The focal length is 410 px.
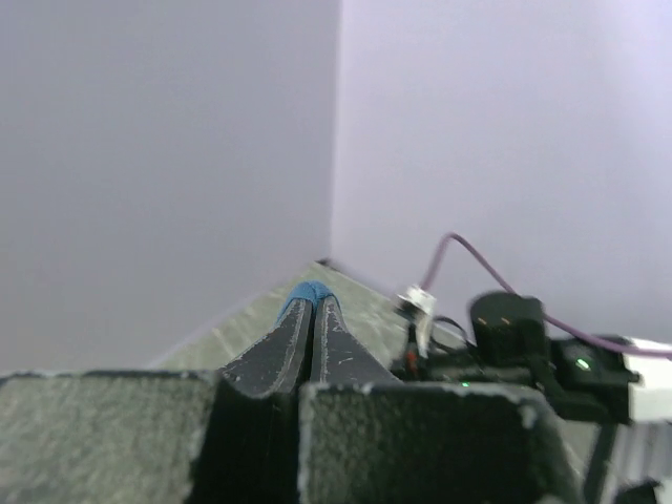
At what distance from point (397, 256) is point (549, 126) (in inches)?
16.83

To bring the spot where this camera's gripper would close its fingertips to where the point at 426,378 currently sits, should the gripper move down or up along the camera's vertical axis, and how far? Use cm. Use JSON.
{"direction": "down", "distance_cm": 11.6}

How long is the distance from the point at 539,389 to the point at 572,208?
0.387 meters

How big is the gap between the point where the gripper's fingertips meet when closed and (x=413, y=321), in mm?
356

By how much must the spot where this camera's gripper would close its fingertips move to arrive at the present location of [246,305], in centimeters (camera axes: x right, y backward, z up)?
(-19.6, -79.2, -9.7)

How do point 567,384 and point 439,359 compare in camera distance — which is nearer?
point 567,384

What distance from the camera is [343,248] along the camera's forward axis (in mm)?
1068

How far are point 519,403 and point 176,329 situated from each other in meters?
0.856

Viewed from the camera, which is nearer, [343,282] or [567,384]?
[567,384]

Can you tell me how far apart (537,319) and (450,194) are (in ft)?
1.493

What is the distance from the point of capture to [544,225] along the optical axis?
2.340ft

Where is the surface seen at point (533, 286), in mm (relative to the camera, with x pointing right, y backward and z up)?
(378, -776, -60)

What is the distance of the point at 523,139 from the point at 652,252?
0.864 feet

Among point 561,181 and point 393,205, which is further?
point 393,205

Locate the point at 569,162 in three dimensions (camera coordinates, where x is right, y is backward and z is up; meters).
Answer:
(0.372, -0.645, 0.146)

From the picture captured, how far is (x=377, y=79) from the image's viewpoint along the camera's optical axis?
0.793 m

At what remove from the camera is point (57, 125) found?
50.0 cm

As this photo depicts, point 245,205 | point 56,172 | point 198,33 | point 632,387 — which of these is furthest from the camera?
point 245,205

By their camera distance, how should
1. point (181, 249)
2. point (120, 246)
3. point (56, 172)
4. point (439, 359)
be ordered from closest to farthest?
point (439, 359)
point (56, 172)
point (120, 246)
point (181, 249)

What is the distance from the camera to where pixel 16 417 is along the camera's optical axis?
0.032 meters

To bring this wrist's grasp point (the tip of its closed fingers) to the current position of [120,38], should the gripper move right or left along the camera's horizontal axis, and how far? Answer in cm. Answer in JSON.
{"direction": "left", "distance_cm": 26.4}

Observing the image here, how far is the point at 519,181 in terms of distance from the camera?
70.8 cm

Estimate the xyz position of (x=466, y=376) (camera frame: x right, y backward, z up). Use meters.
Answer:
(0.142, -0.439, -0.131)

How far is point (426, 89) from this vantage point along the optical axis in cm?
74.0

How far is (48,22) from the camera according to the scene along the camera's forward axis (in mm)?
451

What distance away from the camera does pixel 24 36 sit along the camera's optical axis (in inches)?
17.31

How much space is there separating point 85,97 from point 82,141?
0.056 metres
